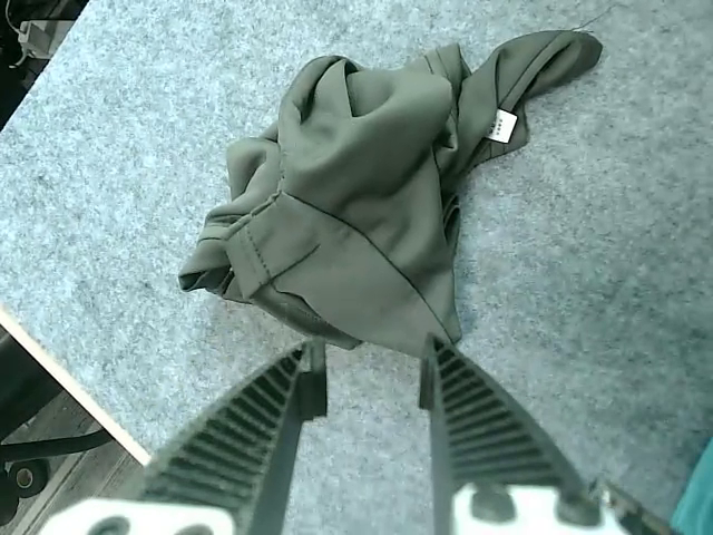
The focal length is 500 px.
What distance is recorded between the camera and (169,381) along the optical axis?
303 millimetres

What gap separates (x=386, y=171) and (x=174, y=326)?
0.166 m

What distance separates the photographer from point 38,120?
1.114ft

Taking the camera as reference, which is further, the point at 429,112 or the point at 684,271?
the point at 684,271

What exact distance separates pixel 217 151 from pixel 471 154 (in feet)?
0.507

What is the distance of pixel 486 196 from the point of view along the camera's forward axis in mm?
276

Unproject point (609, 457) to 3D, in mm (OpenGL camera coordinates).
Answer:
(127, -94, -252)

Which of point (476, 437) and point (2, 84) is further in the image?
point (2, 84)

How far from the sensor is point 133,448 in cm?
30.2

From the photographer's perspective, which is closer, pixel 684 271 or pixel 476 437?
pixel 476 437

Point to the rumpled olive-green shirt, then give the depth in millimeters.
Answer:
(357,188), 228 millimeters

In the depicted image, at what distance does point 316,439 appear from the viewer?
28.3 cm

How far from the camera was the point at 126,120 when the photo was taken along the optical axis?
1.067ft

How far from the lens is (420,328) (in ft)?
0.833

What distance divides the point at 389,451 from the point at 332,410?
0.038 meters

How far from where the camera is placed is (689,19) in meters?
0.263

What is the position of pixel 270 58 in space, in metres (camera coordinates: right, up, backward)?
(-0.052, 0.129, -0.309)

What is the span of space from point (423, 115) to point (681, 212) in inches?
5.65
